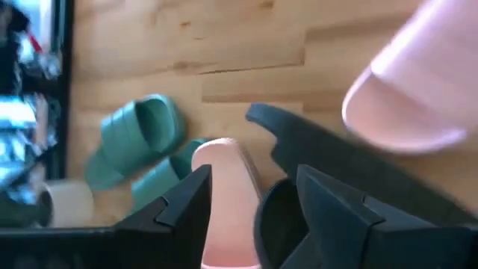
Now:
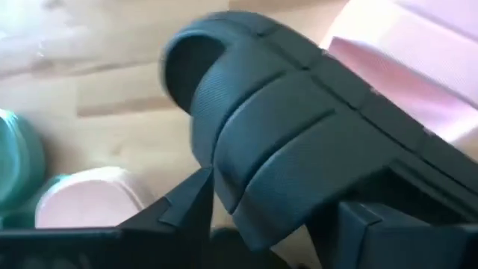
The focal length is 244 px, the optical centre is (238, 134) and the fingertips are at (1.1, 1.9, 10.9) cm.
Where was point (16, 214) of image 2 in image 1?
[173, 156]
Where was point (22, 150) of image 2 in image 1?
[174, 122]
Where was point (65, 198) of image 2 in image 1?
[204, 153]
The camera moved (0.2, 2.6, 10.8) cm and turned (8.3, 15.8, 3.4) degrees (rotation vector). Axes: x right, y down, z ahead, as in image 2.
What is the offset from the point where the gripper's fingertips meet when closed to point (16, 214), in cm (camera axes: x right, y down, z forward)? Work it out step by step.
Same point in image 1: (173, 156)
Lens distortion: small
Corrected for the turn = (173, 156) rotated by (-8.3, -15.8, -3.4) degrees = (93, 204)
Disparity in x = 93 - 16 = 77 px
Pixels from centre = 93 - 238 = -145 px
Depth = (focal length * move right - pixels from centre * move ahead) / disparity = (244 * 0.2 - (-145) * 10.8) / 77 = (48.8 - (-1566)) / 77 = 1614.8 / 77 = 21.0 cm
Right of the camera ≈ -19.3 cm
Down from the camera ≈ 6.9 cm
Offset = (right, down, depth) - fingertips = (-19.3, 6.9, 21.0) - (1.1, 1.9, 10.9) = (-20.4, 5.0, 10.1) cm
Is that point where the fingertips would close? no
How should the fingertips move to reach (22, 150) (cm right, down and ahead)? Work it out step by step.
Same point in image 1: (174, 122)
Lens distortion: small
Corrected for the turn = (174, 122) rotated by (-8.3, -15.8, -3.4) degrees = (94, 165)
Disparity in x = 94 - 22 = 72 px
Pixels from centre = 94 - 238 = -144 px
Depth = (focal length * move right - pixels from centre * move ahead) / disparity = (244 * 0.2 - (-144) * 10.8) / 72 = (48.8 - (-1555.2)) / 72 = 1604 / 72 = 22.3 cm
Right of the camera ≈ -20.1 cm
Down from the camera ≈ 1.5 cm
Offset = (right, down, depth) - fingertips = (-20.1, 1.5, 22.3) - (1.1, 1.9, 10.9) = (-21.2, -0.4, 11.4) cm
Is that point where the fingertips would close? no
